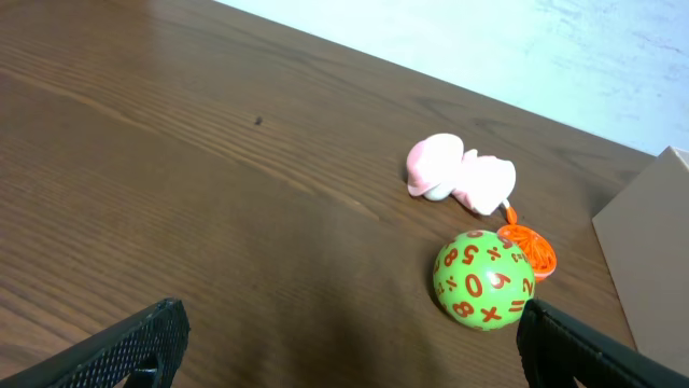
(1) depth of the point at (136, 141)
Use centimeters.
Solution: The point at (136, 141) lies at roughly 31.0 cm from the camera.
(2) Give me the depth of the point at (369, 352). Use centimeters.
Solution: From the viewpoint of this photo, the point at (369, 352) is 22.1 cm away.
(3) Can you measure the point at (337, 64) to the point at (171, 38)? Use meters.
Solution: The real-world distance between the point at (337, 64) and the point at (171, 38) is approximately 0.228 m.
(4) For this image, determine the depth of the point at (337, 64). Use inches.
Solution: Measured from the camera, the point at (337, 64) is 20.4 in away.
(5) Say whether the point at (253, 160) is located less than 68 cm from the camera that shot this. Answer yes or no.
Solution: Yes
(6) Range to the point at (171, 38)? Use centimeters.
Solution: The point at (171, 38) sits 46.5 cm from the camera.
